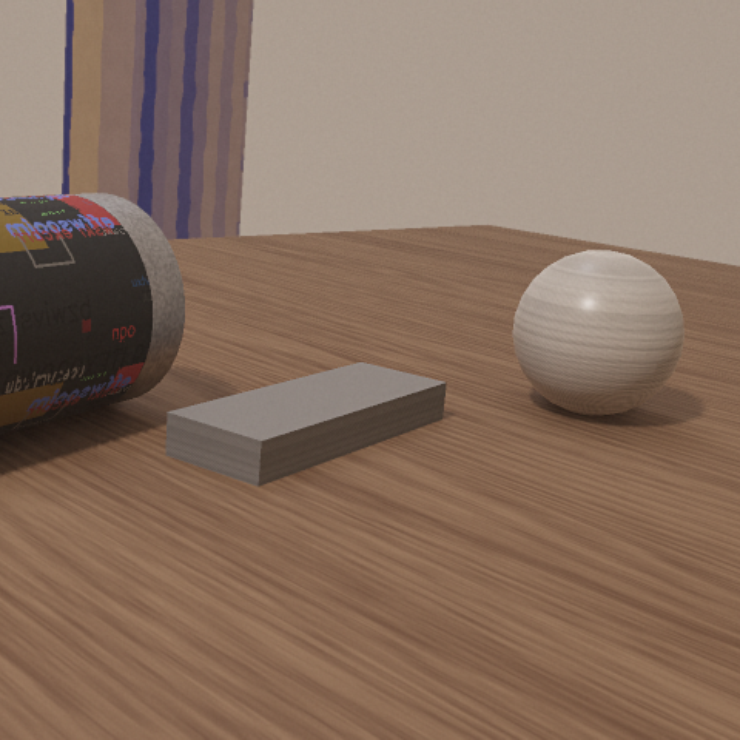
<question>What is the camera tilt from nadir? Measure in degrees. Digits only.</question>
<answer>76</answer>
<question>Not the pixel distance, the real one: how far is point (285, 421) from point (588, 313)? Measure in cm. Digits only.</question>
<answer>11.4</answer>
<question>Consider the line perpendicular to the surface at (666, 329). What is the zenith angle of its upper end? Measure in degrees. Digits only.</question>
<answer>76</answer>
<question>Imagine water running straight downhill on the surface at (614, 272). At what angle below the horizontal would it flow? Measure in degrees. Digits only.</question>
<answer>33</answer>
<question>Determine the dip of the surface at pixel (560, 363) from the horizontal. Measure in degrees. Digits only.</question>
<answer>76</answer>
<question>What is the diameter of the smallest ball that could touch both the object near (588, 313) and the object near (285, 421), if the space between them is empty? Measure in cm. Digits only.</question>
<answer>3.2</answer>
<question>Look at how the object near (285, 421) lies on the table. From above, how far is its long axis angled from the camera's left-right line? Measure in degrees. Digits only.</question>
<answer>57</answer>
